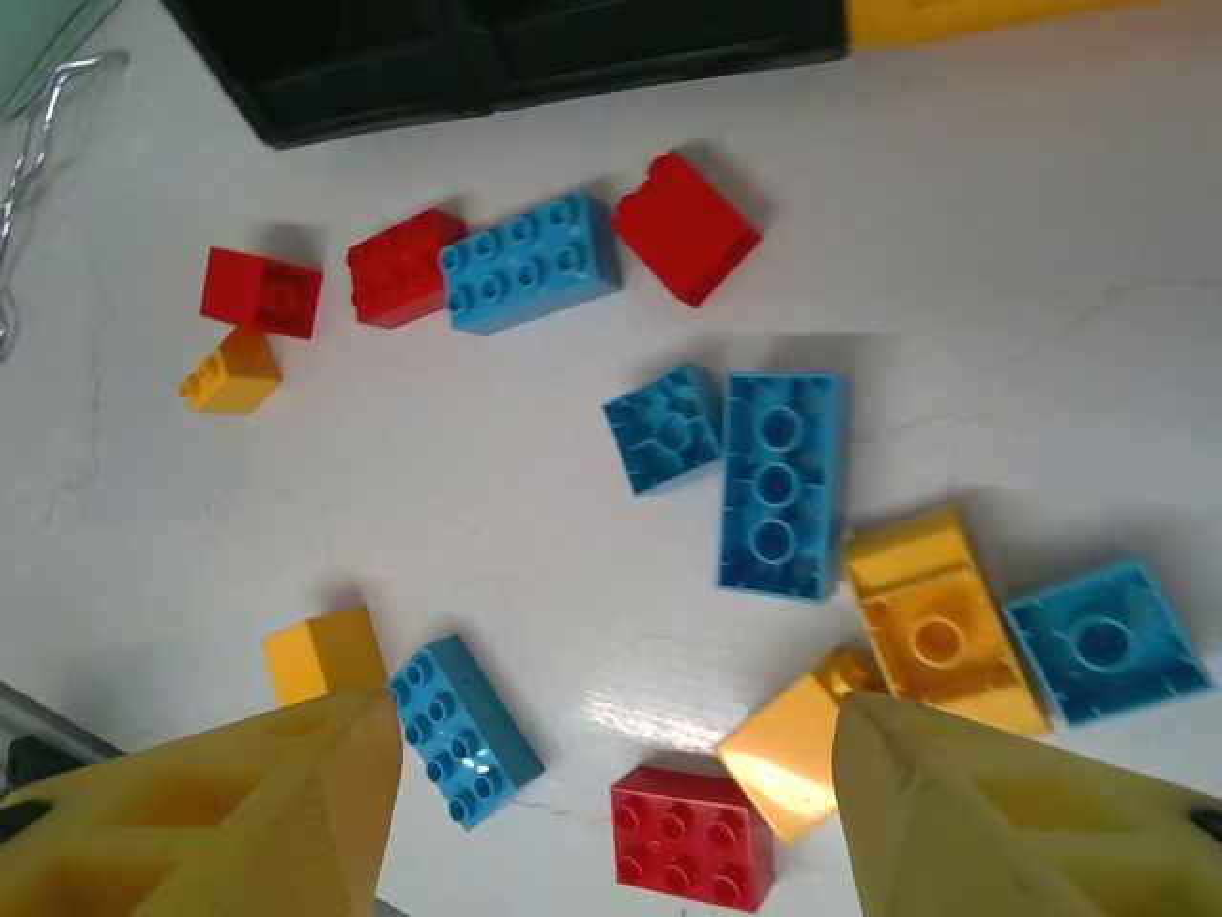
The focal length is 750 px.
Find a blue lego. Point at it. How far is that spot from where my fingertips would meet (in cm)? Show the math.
Where the fingertips would meet: pixel (618, 726), depth: about 9.4 cm
Blue lego: pixel (1100, 635), depth: about 17.7 cm
Forward = object depth - fingertip depth = 17.7 - 9.4 = 8.3 cm
Right of the fingertips: about 11.7 cm
Down from the fingertips: about 0.9 cm
Distance = sqrt(forward^2 + right^2 + down^2) = sqrt(8.3^2 + 11.7^2 + 0.9^2) = 14.4 cm
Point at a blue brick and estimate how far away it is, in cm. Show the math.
Location: (478, 755)
Edge pixels: (411, 659), (503, 801)
Apparent span = sqrt((503 - 411)^2 + (801 - 659)^2) = 169 px
Physical span: about 6.1 cm
Depth = focal length * physical span / apparent span = 750 * 6.1 / 169 = 27.1 cm
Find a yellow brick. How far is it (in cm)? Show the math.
Location: (325, 654)
Edge pixels: (269, 671), (376, 644)
Apparent span = sqrt((376 - 269)^2 + (671 - 644)^2) = 110 px
Physical span: about 4.3 cm
Depth = focal length * physical span / apparent span = 750 * 4.3 / 110 = 29.3 cm
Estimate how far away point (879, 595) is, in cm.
20.1
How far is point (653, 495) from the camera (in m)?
0.243
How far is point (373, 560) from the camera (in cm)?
32.3
